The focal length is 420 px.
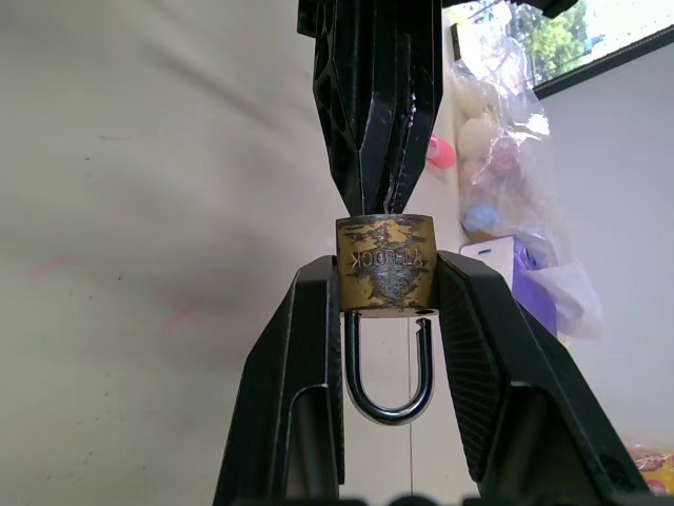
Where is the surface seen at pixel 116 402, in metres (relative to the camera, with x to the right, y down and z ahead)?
(-0.080, 0.055, 0.153)

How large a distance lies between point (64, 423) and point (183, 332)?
5.5 cm

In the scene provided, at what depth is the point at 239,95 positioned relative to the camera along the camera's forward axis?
0.25 meters

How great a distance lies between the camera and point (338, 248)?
0.319ft

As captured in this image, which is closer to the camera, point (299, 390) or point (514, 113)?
point (299, 390)

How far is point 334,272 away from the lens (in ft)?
0.31

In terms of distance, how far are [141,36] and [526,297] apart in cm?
38.6

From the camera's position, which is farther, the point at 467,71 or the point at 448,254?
the point at 467,71

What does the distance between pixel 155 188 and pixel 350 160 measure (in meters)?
0.12

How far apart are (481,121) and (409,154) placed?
485mm

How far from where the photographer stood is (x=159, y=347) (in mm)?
171

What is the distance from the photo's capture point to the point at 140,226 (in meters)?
0.18

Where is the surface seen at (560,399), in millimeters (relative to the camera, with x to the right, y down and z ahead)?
(32, 20, 57)

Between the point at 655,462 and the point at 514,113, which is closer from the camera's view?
the point at 655,462

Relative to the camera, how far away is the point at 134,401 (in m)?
0.16

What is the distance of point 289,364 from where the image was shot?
0.06 meters

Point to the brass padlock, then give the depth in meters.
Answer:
[387, 264], 0.092 meters

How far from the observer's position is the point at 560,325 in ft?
1.44
